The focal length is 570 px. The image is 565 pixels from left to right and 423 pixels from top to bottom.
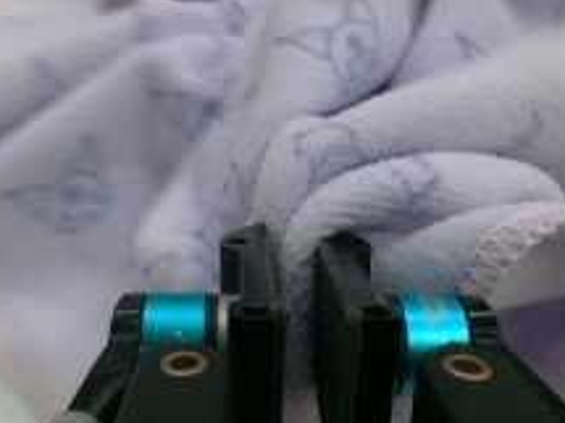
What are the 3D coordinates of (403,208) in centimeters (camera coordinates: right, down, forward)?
(2.2, 0.0, 10.7)

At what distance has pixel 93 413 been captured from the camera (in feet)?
0.215

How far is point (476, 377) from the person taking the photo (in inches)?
2.75

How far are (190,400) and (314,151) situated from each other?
2.59 inches

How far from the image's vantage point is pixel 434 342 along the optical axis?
0.265 ft

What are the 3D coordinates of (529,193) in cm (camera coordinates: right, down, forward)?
(4.5, -0.3, 10.9)

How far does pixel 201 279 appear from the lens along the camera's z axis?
0.434 feet

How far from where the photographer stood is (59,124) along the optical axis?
0.161 m

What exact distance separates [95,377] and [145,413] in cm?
1.6

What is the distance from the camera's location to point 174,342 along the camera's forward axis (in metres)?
0.080

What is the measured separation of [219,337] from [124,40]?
130mm

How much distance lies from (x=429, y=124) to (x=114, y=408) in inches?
3.30

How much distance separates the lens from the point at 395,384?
7.9cm

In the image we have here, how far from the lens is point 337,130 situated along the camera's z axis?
0.392 ft

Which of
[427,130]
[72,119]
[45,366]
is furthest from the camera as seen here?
[72,119]

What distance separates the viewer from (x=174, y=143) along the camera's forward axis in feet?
0.557

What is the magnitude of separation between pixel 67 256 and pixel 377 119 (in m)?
0.098

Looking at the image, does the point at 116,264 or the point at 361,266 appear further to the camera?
the point at 116,264

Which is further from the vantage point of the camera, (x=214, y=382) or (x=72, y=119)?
(x=72, y=119)

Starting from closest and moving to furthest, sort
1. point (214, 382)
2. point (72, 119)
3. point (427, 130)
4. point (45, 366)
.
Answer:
point (214, 382) → point (427, 130) → point (45, 366) → point (72, 119)

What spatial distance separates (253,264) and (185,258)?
0.045 meters

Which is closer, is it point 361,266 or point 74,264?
point 361,266

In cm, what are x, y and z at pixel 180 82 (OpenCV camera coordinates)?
(-3.1, -3.8, 17.0)
